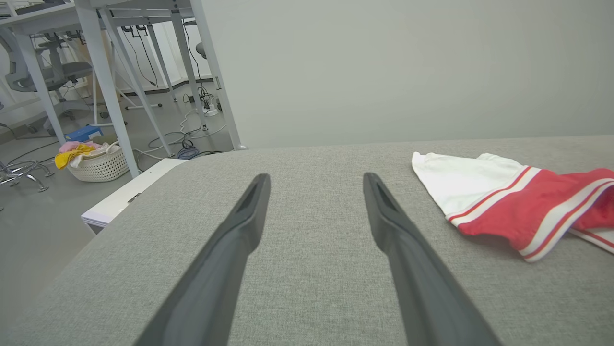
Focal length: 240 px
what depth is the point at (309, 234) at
Estimated at 25.0 cm.
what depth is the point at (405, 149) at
Estimated at 39.1 cm.
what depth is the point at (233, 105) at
Estimated at 67.8 cm.
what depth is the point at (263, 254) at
Estimated at 23.8 cm.
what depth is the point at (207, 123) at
Estimated at 171.8 cm.
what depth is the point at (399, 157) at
Estimated at 36.2 cm.
